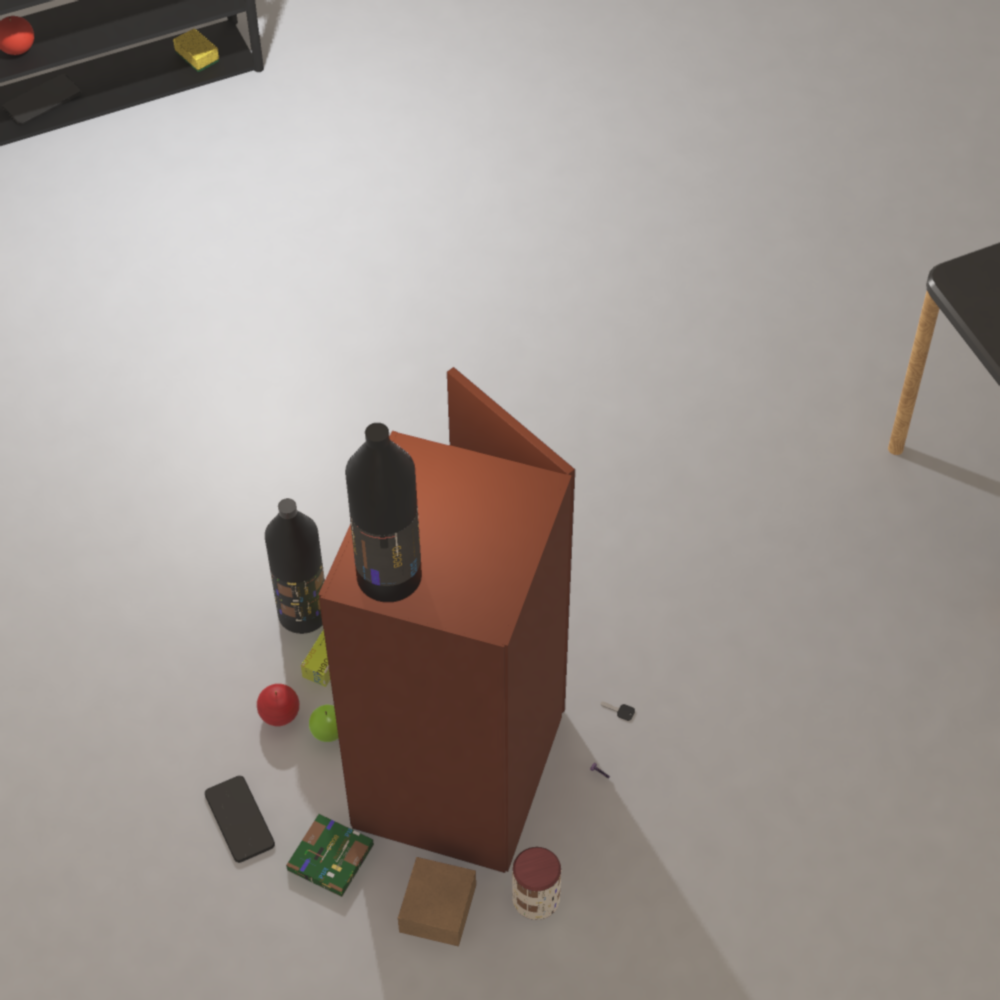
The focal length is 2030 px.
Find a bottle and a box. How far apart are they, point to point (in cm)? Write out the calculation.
Bottle: at (295, 568), depth ≈ 329.4 cm
Box: at (437, 901), depth ≈ 310.1 cm
Difference across the image ≈ 55.6 cm
Depth difference = 329.4 - 310.1 = 19.3 cm
Total distance = √(difference across the image² + depth difference²) = √(55.6² + 19.3²) = 58.9 cm
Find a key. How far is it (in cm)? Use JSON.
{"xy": [621, 711], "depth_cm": 335.6}
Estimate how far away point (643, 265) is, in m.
3.952
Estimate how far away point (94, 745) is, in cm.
332.6
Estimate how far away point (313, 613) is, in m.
3.414
